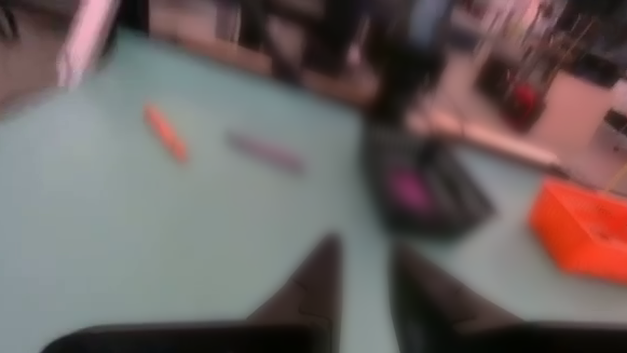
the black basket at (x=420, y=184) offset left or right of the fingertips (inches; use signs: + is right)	3.6
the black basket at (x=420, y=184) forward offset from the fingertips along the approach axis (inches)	12.3
